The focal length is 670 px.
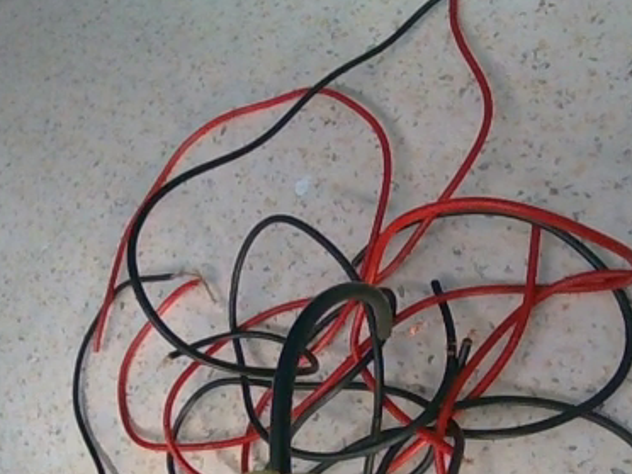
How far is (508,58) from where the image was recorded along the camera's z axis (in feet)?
0.89

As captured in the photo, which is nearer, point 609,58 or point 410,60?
point 609,58

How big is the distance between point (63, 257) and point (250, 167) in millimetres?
133

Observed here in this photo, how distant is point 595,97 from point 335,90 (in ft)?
0.37

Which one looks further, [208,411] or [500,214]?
[208,411]

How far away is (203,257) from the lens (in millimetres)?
321

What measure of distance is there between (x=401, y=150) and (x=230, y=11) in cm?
14.8

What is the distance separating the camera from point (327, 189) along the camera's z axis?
29.7 cm

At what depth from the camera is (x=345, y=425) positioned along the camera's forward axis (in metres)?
0.26

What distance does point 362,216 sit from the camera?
0.28 m

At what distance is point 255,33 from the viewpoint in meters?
0.35

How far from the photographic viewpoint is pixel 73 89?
0.42 metres

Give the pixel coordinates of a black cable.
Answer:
(287, 410)

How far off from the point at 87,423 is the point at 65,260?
0.323 feet

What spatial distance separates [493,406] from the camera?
0.23 m

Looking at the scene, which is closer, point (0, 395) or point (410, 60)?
point (410, 60)

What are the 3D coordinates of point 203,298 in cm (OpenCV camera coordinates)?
(-5.4, 2.9, 31.3)

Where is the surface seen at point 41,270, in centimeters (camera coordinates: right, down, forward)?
(-16.2, 2.0, 38.3)
